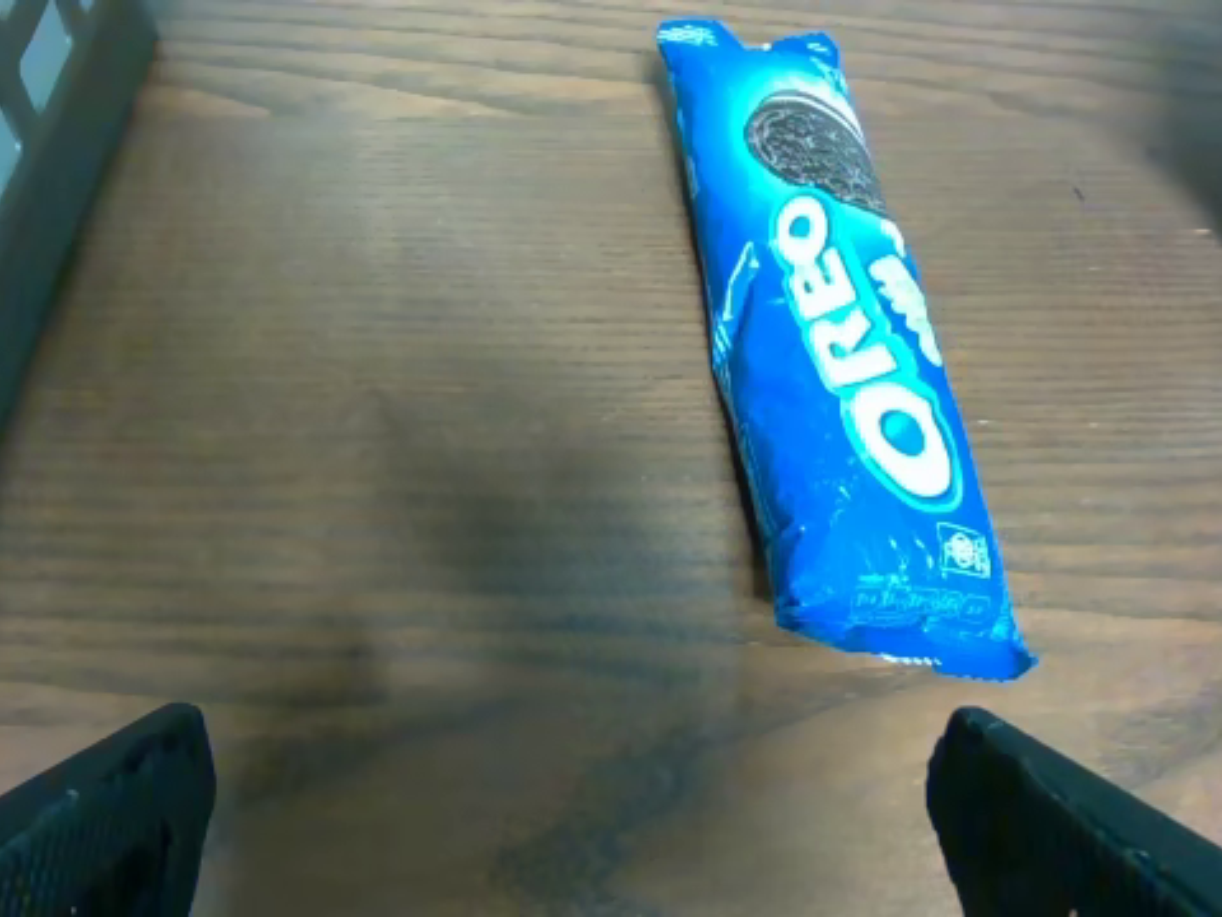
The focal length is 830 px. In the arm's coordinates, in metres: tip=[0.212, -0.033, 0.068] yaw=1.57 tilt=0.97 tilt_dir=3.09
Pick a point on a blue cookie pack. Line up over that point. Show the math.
Blue cookie pack: at (841, 383)
Spot straight below the gripper: (528, 825)
Offset right in the picture ≈ 0.067 m
Offset up in the picture ≈ 0.091 m
Picture right, in the arm's axes = (cos(yaw), sin(yaw)) = (cos(1.57), sin(1.57)) = (0.001, 1.000)
Picture up, in the arm's axes = (-sin(yaw), cos(yaw)) = (-1.000, 0.001)
Move = offset right × picture right + offset up × picture up = 0.067 × (0.001, 1.000) + 0.091 × (-1.000, 0.001) = (-0.091, 0.067) m
Goal = tip + move = (0.212, -0.033) + (-0.091, 0.067) = (0.121, 0.034) m
Distance to move = √((-0.091)² + 0.067²) = 0.113 m
Already lined up (within 0.02 m)? 0.113 ≥ 0.02, so no
